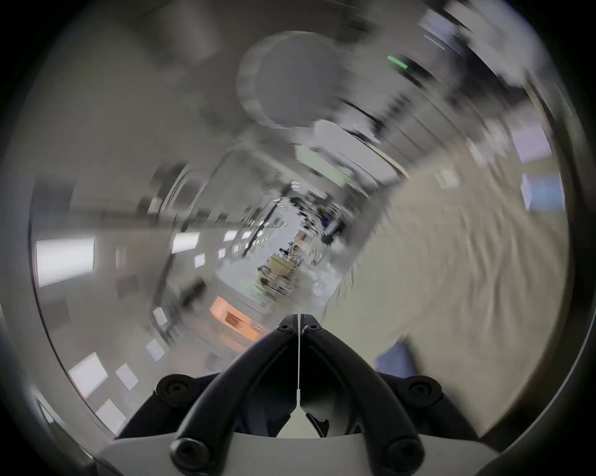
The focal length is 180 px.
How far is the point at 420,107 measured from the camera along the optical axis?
0.605 metres

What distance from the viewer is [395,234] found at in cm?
80.0

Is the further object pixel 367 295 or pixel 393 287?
pixel 367 295

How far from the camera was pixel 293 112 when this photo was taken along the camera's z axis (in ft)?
3.867

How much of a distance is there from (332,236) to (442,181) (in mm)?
3616

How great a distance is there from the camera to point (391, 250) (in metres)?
0.762

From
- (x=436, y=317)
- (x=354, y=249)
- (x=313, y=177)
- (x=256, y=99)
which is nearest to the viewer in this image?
(x=436, y=317)

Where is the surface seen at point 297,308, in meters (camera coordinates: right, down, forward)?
(-0.010, 1.710, 4.122)

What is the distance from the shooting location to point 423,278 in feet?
1.545

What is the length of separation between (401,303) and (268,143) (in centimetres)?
684.8

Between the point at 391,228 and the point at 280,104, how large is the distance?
1.181m

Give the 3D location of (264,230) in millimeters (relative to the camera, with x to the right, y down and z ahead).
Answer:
(-1460, -349, 7446)

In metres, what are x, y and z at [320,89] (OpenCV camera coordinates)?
(0.169, -1.156, 1.036)

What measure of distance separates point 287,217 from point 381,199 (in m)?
5.181

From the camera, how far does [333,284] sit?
2.731m

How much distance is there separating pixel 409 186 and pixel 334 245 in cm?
318.9

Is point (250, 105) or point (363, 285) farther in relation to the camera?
point (250, 105)

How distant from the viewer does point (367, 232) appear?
252.9cm

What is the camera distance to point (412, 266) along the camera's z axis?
560 mm

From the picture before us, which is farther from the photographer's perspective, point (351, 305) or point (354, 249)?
point (354, 249)

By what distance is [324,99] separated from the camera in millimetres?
1126

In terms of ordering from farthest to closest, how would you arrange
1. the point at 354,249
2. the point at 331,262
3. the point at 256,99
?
the point at 331,262
the point at 354,249
the point at 256,99

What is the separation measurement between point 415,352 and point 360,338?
29.8cm
